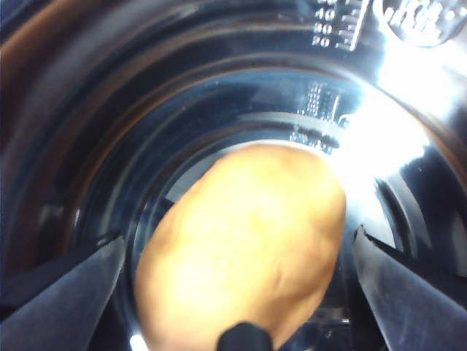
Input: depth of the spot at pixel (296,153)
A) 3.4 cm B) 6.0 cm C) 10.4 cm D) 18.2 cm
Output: C) 10.4 cm
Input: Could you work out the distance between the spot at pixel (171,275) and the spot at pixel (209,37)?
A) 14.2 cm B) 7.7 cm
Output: B) 7.7 cm
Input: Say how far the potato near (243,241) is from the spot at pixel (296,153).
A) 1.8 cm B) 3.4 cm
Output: B) 3.4 cm
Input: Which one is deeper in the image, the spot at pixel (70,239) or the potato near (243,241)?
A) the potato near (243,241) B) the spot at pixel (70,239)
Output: B) the spot at pixel (70,239)
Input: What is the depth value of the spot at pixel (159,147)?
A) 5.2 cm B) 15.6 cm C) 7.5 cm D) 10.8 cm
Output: B) 15.6 cm
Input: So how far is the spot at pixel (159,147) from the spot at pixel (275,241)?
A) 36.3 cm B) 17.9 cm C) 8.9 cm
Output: C) 8.9 cm
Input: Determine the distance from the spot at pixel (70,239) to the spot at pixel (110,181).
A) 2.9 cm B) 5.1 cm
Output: A) 2.9 cm
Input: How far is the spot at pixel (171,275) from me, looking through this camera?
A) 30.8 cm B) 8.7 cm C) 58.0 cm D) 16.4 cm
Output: B) 8.7 cm
